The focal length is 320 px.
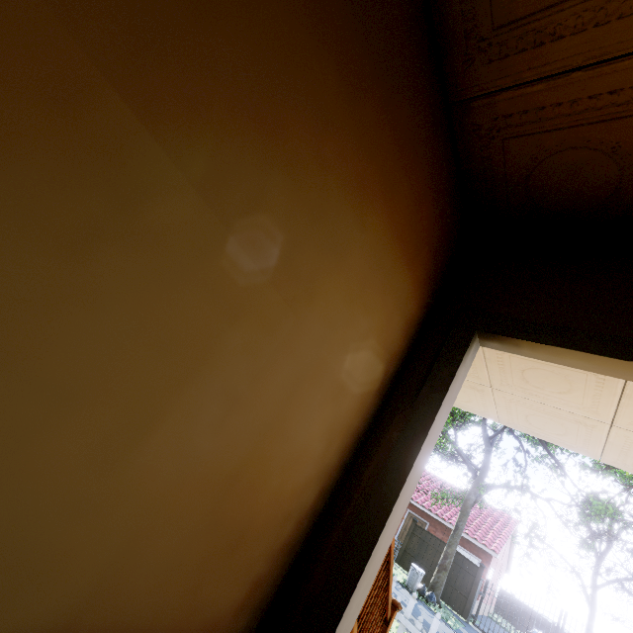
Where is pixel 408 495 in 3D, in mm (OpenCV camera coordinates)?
(428, 826, 1465)

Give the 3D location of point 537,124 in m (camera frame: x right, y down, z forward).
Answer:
(1.00, -0.87, 1.43)

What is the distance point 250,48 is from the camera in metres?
0.82

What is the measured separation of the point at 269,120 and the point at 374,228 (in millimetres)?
605

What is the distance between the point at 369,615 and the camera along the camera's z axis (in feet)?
10.3

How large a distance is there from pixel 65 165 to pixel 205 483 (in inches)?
34.9

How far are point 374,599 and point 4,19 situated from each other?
435 centimetres

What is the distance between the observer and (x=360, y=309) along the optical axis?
53.8 inches

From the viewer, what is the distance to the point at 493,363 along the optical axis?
3145mm

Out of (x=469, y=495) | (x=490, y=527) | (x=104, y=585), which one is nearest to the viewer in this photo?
(x=104, y=585)

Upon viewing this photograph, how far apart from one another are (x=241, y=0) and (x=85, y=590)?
4.94 ft

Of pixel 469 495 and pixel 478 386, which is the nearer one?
pixel 478 386

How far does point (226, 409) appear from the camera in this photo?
3.20ft

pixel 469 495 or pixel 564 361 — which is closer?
pixel 564 361

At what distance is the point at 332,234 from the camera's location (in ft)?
3.81

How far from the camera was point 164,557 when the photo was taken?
3.00 feet

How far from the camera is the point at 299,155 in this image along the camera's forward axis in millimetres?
991

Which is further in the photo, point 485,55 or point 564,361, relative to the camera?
point 564,361

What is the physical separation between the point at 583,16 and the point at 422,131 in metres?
0.60

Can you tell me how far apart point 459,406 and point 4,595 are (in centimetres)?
469

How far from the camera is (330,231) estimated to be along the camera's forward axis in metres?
1.15

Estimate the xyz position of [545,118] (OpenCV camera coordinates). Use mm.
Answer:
(1008, -873, 1394)

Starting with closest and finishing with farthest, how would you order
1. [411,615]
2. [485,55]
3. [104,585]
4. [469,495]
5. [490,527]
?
[104,585] → [485,55] → [411,615] → [469,495] → [490,527]
